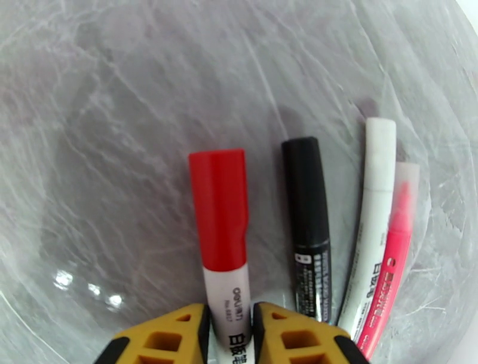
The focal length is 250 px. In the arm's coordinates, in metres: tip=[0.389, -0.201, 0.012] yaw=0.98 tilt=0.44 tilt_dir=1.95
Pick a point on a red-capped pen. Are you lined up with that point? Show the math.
Red-capped pen: pixel (226, 282)
Going straight down, the gripper lands at: (239, 311)
Error right in the picture ≈ -0.007 m
Error up in the picture ≈ 0.019 m
Picture right, in the arm's axes = (cos(yaw), sin(yaw)) = (cos(0.98), sin(0.98)) = (0.557, 0.830)
Picture up, in the arm's axes = (-sin(yaw), cos(yaw)) = (-0.830, 0.557)
Move = error right × picture right + error up × picture up = -0.007 × (0.557, 0.830) + 0.019 × (-0.830, 0.557) = (-0.020, 0.005) m
Target = tip + move = (0.389, -0.201) + (-0.020, 0.005) = (0.369, -0.196) m
Length of the move = √((-0.020)² + 0.005²) = 0.021 m
Lined up (within 0.02 m)? 0.021 ≥ 0.02, so no
